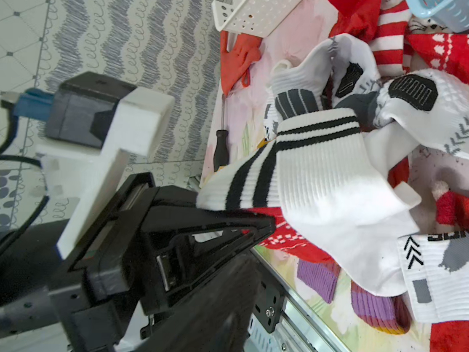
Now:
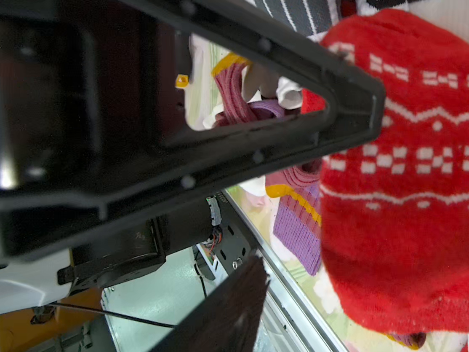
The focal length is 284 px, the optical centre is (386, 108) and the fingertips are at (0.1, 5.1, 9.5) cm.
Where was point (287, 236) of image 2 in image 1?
[308, 276]
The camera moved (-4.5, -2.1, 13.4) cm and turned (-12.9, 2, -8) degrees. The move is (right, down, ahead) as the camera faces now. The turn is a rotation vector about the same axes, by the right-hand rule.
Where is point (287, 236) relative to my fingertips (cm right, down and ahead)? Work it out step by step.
In image 1: (308, 276)
Lens distortion: small, but non-square pixels can throw off triangulation
Estimated depth ≈ 31.5 cm
Right of the camera ≈ -11.0 cm
Down from the camera ≈ 13.3 cm
From the fingertips = (right, down, depth) − fingertips = (-11.0, 13.3, 31.5) − (0.1, 5.1, 9.5) = (-11.1, 8.2, 22.0) cm
Is that point where the fingertips would close? no
